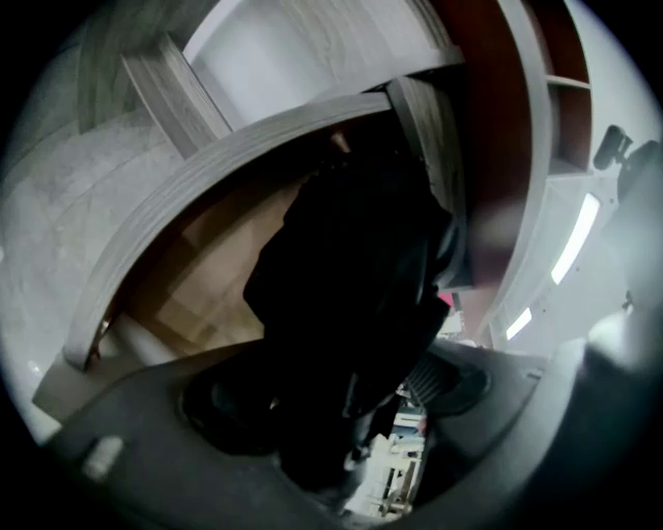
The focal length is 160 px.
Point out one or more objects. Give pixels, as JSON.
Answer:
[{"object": "black umbrella", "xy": [352, 300]}, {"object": "open drawer", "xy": [196, 278]}]

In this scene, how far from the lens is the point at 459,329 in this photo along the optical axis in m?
1.744
